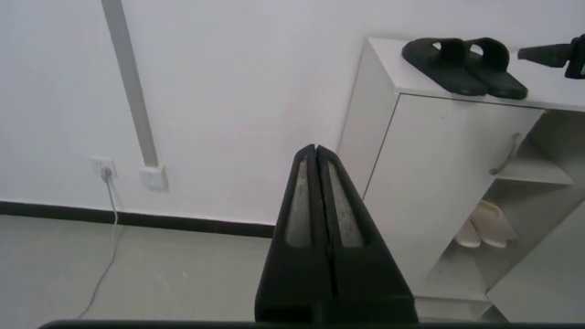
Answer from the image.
### What's the camera depth reading for the surface at (78, 125)?
773mm

### Judging from the image, how far is the cabinet at (439, 174) from the surface at (164, 310)?
776mm

### Which is further off, the cabinet at (439, 174) or the surface at (358, 75)?
the surface at (358, 75)

### I'd like to know the distance between the surface at (78, 125) and the surface at (519, 286).
1170mm

### I want to know how far the surface at (352, 92) is from the surface at (358, 75).
61mm

